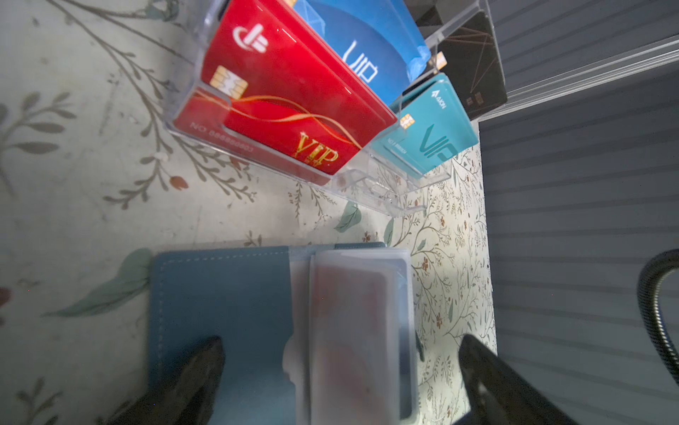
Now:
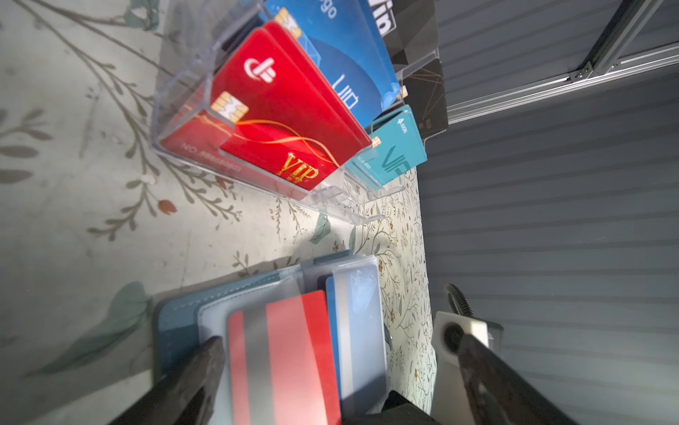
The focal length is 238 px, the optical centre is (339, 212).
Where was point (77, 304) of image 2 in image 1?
[92, 260]
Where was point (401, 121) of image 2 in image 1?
[436, 94]
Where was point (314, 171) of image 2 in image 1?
[333, 153]
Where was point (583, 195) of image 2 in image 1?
out of view
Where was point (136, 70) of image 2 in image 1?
[155, 58]
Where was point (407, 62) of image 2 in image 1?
[441, 21]
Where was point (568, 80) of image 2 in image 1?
out of view
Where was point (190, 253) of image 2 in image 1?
[200, 227]
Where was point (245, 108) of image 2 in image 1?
[244, 83]
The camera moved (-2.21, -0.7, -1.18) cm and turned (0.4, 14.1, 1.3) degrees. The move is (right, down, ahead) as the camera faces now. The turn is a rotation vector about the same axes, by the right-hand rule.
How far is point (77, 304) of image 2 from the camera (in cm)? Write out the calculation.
In image 1: (92, 260)
Lens distortion: small
With the camera's turn undone = (92, 260) rotated by (-0.4, -14.1, -1.3) degrees = (-75, 290)
Shift in x = -75 − 77 = -152 px
Pixels from centre = -75 − 339 = -414 px
Depth = (focal length × move right − pixels from centre × move ahead) ÷ shift = (238 × (-2.21) − (-414) × (-1.18)) ÷ (-152) = (-525.98 − 488.52) ÷ (-152) = -1014.5 ÷ (-152) = 6.7 cm
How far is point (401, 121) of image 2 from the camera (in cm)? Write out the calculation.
In image 1: (436, 94)
Lens distortion: small, but non-square pixels can throw off triangulation
Depth by eye ≈ 16.1 cm
